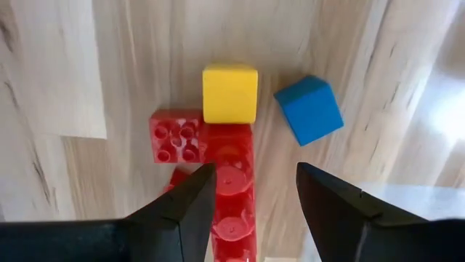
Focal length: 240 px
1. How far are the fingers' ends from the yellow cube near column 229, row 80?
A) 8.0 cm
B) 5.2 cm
B) 5.2 cm
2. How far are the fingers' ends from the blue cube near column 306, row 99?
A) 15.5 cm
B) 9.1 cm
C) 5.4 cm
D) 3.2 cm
C) 5.4 cm
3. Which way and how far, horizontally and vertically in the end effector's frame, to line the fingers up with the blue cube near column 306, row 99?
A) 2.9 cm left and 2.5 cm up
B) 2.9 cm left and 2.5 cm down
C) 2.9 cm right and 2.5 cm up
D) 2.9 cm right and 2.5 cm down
C) 2.9 cm right and 2.5 cm up
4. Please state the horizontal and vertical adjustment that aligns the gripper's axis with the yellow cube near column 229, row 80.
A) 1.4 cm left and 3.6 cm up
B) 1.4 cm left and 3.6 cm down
A) 1.4 cm left and 3.6 cm up
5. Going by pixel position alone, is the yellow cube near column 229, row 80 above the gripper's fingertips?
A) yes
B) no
A) yes
